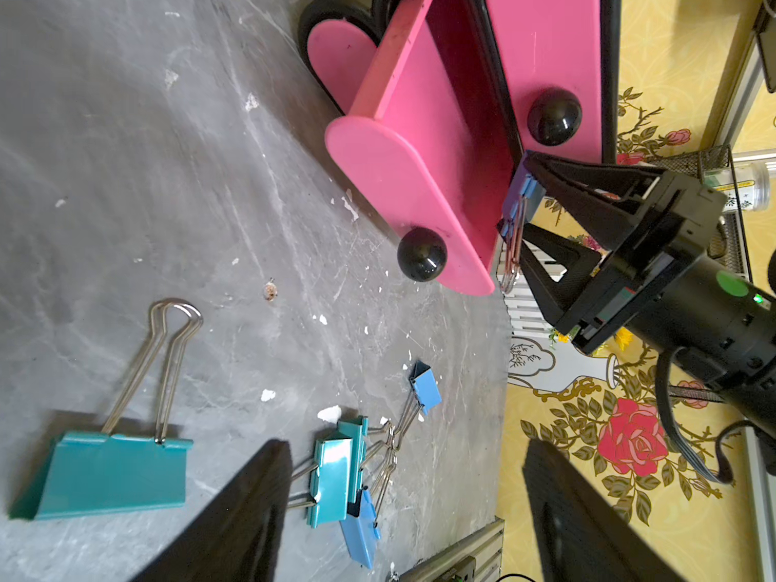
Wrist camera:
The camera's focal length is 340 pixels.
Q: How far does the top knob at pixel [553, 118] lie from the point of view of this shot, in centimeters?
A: 20.0 cm
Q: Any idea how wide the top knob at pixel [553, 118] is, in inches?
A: 1.2 in
